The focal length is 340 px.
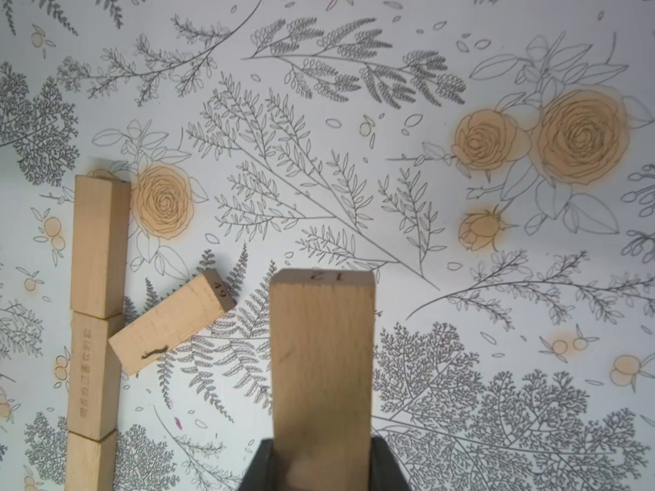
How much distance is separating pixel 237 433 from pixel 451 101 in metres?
0.21

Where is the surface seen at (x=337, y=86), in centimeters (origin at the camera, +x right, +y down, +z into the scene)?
(0.4, -7.5, 17.5)

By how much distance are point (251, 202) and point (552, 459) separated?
0.670 ft

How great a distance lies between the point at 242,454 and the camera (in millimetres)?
203

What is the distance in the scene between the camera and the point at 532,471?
0.18 metres

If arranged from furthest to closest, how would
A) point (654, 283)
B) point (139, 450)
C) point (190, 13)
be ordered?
point (139, 450)
point (190, 13)
point (654, 283)

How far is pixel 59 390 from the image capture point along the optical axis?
0.22m

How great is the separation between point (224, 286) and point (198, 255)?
0.02 meters

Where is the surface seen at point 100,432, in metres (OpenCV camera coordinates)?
(-0.144, 0.110, 0.203)

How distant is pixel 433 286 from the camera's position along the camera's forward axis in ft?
0.58

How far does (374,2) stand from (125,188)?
0.16m

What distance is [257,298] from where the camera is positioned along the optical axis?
7.61 inches

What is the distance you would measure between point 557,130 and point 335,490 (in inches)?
6.68

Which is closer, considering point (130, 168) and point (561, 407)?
point (561, 407)

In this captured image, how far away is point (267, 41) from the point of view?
0.589 ft

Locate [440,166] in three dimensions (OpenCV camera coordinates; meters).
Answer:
(0.056, -0.036, 0.171)

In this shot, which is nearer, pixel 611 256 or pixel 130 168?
pixel 611 256

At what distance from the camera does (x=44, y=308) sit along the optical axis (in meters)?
0.22

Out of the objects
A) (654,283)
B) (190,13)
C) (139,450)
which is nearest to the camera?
(654,283)

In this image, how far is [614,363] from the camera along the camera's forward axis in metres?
0.17

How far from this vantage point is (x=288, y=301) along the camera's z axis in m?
0.08

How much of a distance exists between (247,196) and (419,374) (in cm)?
13.1

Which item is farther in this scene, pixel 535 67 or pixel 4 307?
pixel 4 307
